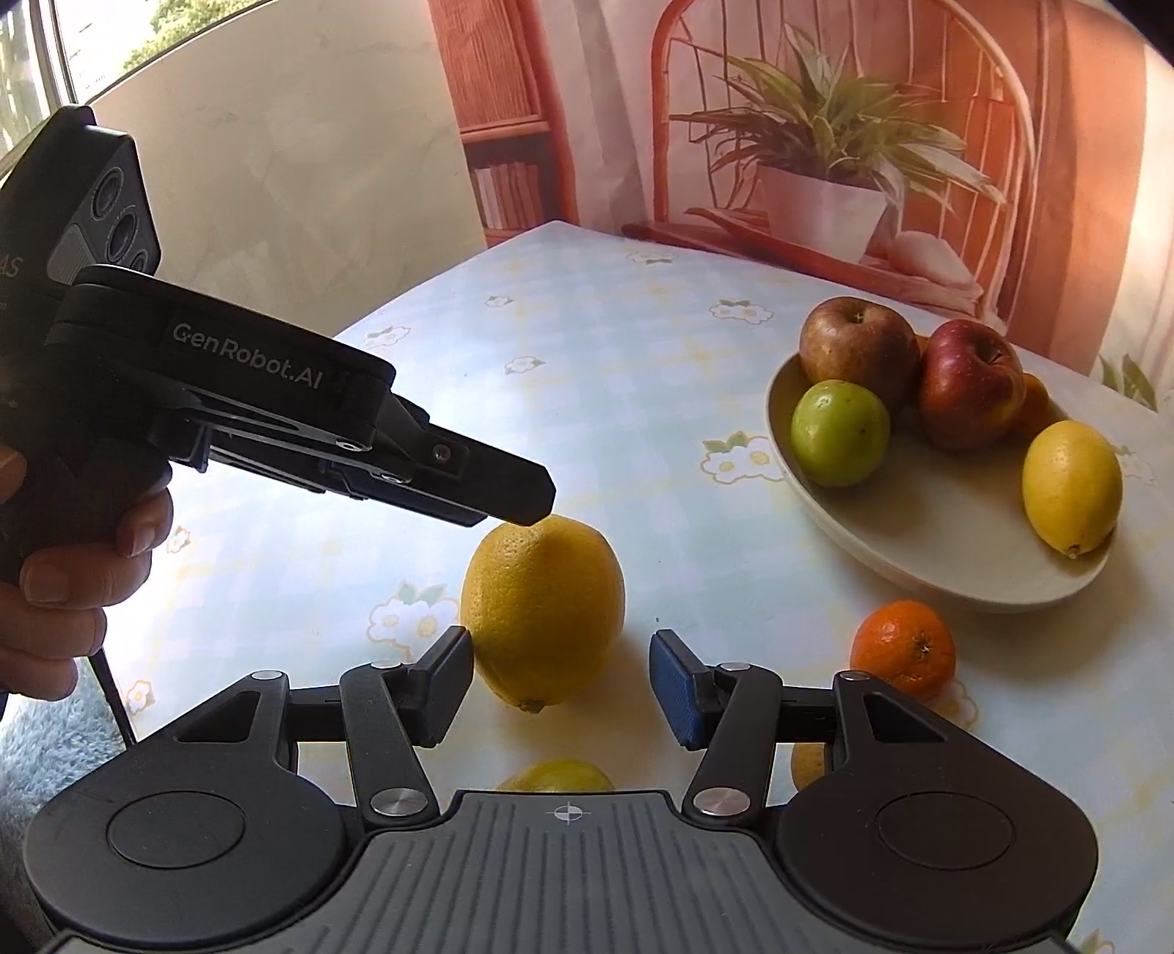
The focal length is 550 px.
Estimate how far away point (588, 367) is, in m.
0.335
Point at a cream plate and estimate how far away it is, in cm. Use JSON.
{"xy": [935, 521], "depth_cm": 20.5}
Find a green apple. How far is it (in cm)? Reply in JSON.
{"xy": [837, 422], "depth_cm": 20.5}
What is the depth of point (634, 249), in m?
0.480
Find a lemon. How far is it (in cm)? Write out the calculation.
Location: (544, 588)
Opposite edges: (515, 525), (574, 692)
Apparent span = √((574 - 515)² + (692 - 525)²) = 177 px
True span ≈ 4.7 cm
Depth = focal length × true span / apparent span = 550 × 4.7 / 177 = 14.6 cm
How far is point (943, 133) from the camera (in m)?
0.305
